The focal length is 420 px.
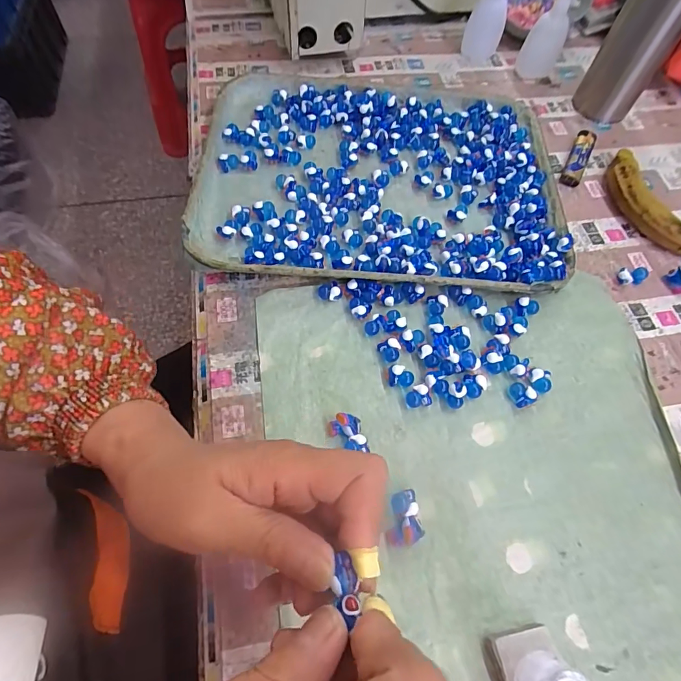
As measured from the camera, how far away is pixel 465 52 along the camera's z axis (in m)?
0.516

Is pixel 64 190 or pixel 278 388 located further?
pixel 64 190

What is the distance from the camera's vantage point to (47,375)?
0.228 m

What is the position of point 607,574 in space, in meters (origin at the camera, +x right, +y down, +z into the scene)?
(0.171, 0.150, 0.271)

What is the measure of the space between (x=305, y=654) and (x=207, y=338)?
0.236m

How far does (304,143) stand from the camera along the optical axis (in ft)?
1.400

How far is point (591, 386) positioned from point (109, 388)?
0.340 metres

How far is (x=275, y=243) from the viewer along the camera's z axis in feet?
1.196

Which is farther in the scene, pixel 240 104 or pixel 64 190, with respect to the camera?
pixel 64 190

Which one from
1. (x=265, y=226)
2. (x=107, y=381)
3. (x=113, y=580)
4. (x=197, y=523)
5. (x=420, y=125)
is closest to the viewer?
(x=197, y=523)

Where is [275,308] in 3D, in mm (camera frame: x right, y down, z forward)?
(-54, -27, 350)

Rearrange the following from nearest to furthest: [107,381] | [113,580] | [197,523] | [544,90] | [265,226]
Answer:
[197,523], [107,381], [113,580], [265,226], [544,90]

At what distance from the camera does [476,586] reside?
26.5 cm

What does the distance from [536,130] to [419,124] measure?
0.122 metres

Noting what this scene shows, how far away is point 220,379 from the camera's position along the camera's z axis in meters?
0.320

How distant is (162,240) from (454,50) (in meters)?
1.089

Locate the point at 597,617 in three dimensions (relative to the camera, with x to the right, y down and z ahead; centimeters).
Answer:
(15.8, 17.0, 26.0)

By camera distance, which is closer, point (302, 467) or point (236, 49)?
point (302, 467)

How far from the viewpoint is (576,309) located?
14.25 inches

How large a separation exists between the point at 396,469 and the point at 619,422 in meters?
0.176

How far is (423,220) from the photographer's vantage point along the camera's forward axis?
0.376m

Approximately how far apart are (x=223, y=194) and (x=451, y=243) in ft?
0.706

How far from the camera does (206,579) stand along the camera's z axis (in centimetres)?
26.1
